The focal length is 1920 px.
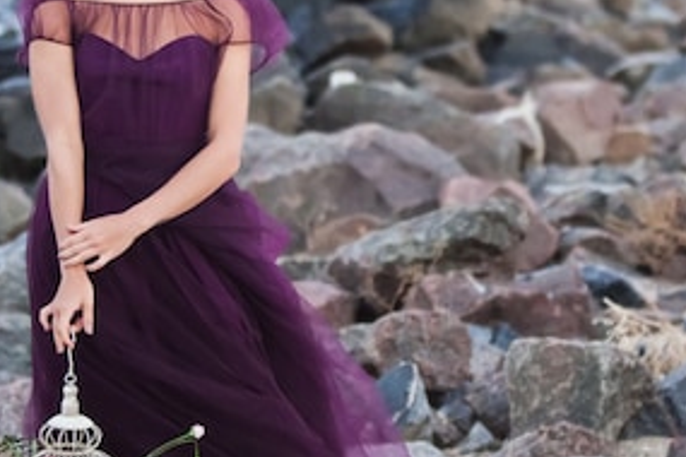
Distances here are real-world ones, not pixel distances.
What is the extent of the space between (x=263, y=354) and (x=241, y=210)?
1.25 feet

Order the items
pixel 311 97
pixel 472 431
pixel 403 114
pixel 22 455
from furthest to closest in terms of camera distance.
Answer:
pixel 311 97 → pixel 403 114 → pixel 472 431 → pixel 22 455

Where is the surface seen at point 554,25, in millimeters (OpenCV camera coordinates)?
(2084, -2003, 18958)

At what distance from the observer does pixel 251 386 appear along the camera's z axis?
16.0 feet

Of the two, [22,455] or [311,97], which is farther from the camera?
[311,97]

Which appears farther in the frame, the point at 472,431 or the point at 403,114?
the point at 403,114

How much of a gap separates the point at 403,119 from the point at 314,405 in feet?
27.7

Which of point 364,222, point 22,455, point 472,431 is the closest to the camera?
point 22,455

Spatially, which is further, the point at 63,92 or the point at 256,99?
the point at 256,99

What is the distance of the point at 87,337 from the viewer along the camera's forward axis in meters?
4.76

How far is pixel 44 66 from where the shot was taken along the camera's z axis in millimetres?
4656

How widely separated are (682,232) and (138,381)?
5.80 metres

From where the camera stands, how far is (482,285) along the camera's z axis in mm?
8705

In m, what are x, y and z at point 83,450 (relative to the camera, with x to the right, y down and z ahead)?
(-0.60, 0.51, 4.41)

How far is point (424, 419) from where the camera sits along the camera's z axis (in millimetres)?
7087

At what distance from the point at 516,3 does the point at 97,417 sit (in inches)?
698

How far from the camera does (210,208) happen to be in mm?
4837

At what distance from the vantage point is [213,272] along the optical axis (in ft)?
15.9

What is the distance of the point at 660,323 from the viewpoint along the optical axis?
8029 mm

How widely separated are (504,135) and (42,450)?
859cm

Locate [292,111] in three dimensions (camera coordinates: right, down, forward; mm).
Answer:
(-369, -852, 14002)

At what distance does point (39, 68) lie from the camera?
466 cm

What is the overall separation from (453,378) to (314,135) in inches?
163
